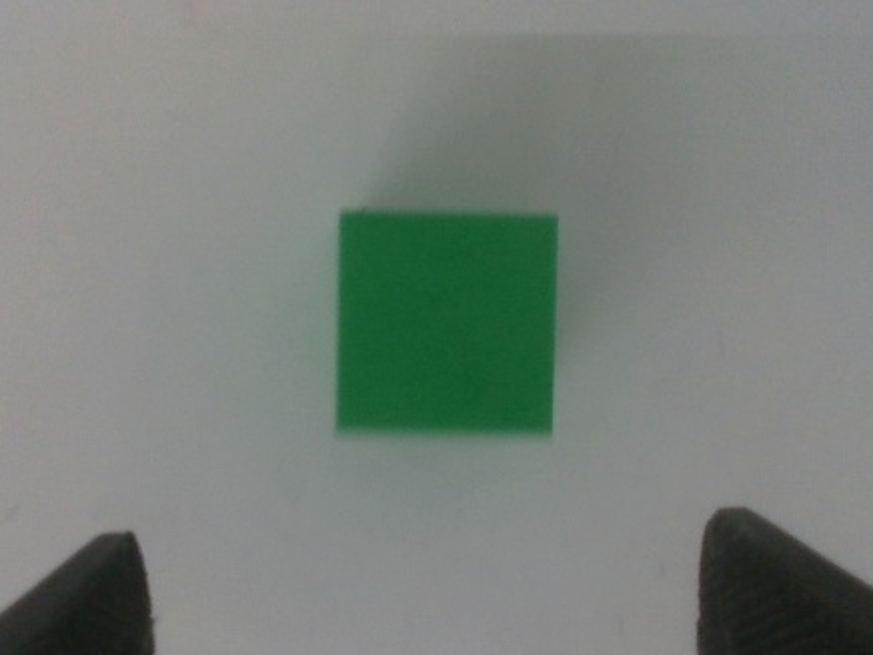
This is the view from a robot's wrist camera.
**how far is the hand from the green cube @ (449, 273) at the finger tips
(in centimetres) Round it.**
9

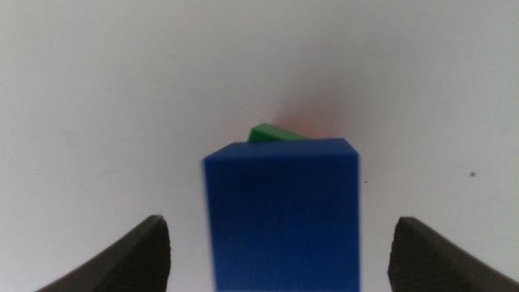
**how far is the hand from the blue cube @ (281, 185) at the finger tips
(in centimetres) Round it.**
3

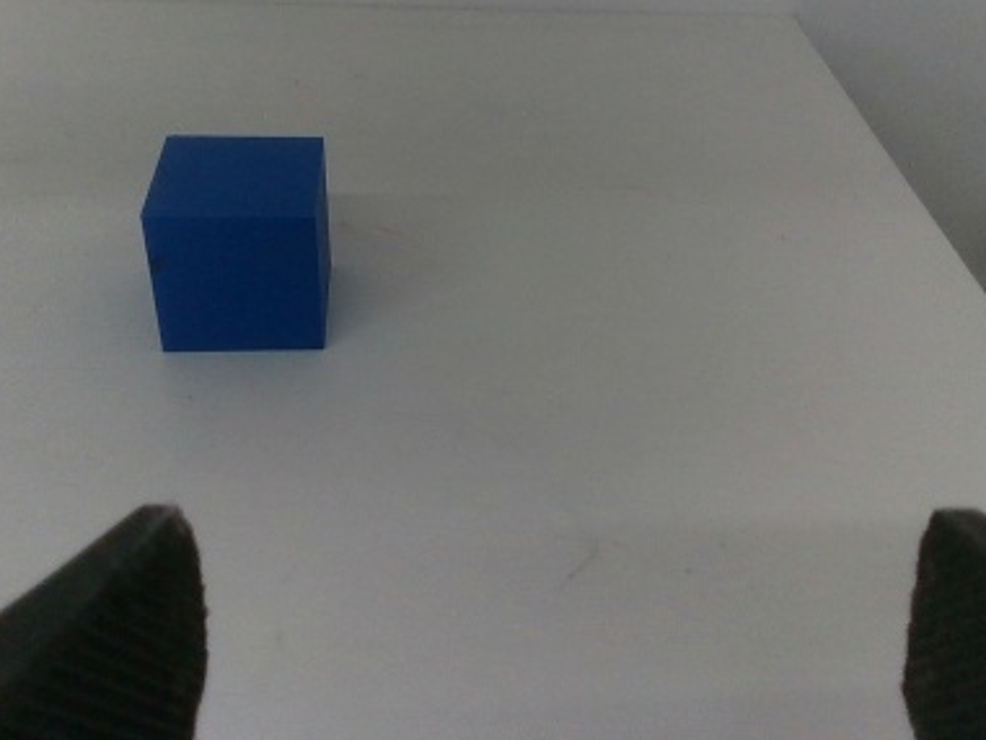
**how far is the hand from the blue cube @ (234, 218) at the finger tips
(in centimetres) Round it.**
25

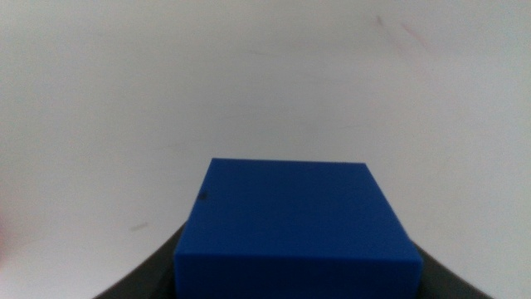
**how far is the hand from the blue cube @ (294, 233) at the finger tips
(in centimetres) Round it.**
3

